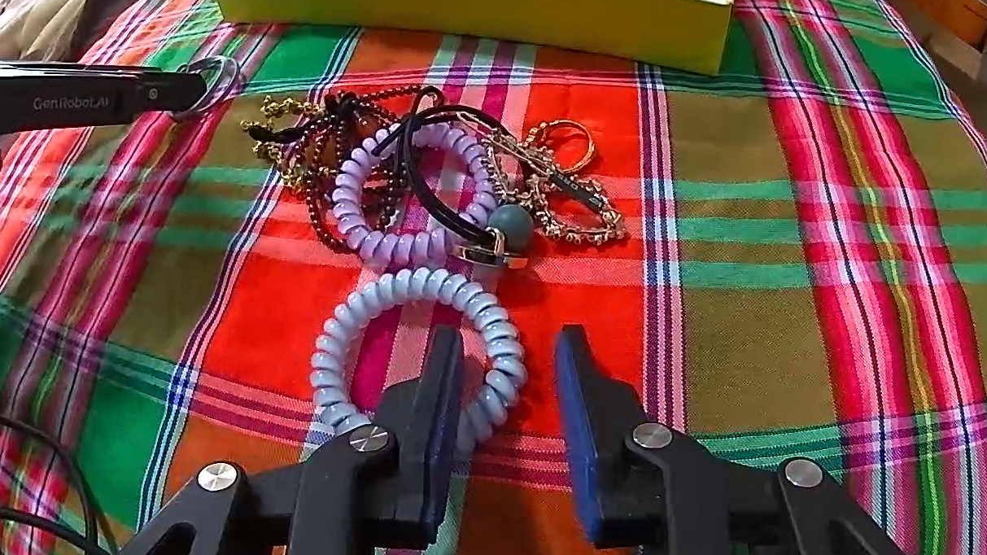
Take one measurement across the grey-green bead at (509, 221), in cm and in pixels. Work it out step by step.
Real size ≈ 1.4 cm
Opposite edges: (498, 206), (528, 245)
Size in pixels = √((528 - 498)² + (245 - 206)²) = 49 px
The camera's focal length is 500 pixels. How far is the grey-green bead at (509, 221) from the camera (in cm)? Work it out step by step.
Distance = focal length × real size / size in pixels = 500 × 1.4 / 49 = 14.3 cm
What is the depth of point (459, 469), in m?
0.11
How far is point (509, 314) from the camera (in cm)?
13.5
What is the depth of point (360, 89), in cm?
19.9
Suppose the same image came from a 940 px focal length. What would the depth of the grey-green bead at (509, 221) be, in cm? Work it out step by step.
Distance = focal length × real size / size in pixels = 940 × 1.4 / 49 = 26.9 cm
